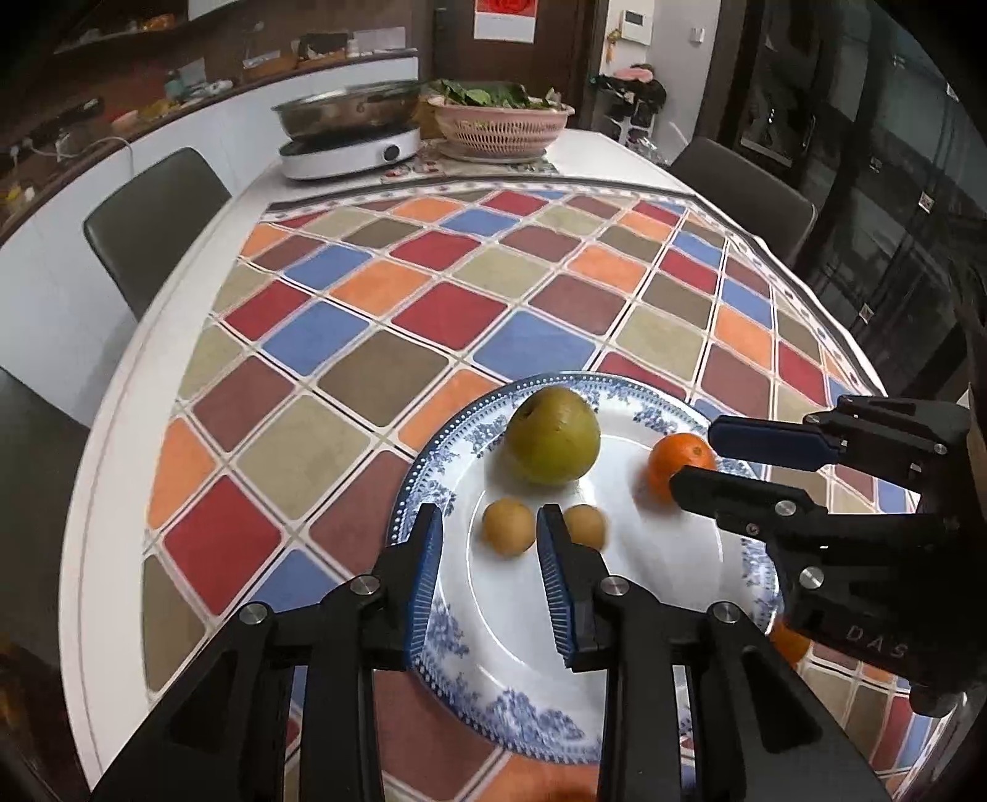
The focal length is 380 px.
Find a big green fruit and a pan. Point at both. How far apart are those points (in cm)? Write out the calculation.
Big green fruit: at (554, 437), depth: about 17.3 cm
Pan: at (349, 115), depth: about 40.1 cm
Gap across the image: about 51.9 cm
Depth gap = 40.1 - 17.3 = 22.8 cm
Straight-line distance = sqrt(gap across the image^2 + depth gap^2) = sqrt(51.9^2 + 22.8^2) = 56.7 cm
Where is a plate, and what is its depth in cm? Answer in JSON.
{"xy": [642, 395], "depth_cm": 23.1}
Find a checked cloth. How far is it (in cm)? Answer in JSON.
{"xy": [432, 309], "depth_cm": 29.0}
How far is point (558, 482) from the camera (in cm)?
18.3
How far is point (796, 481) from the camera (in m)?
0.21
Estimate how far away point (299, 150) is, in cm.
43.9
